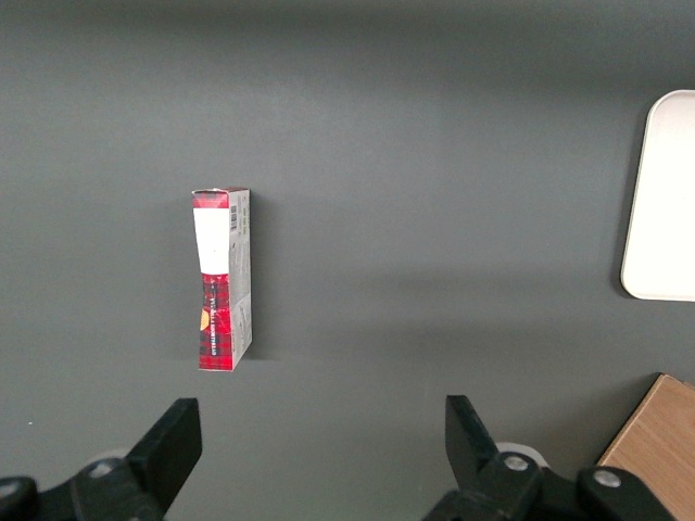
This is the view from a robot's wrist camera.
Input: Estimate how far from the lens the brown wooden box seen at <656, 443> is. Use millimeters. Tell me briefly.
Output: Its depth is about 546 millimetres.
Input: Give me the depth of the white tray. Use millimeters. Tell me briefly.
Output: 544 millimetres or so.
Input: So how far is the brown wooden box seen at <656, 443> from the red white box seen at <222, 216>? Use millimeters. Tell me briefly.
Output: Best guess: 612 millimetres.
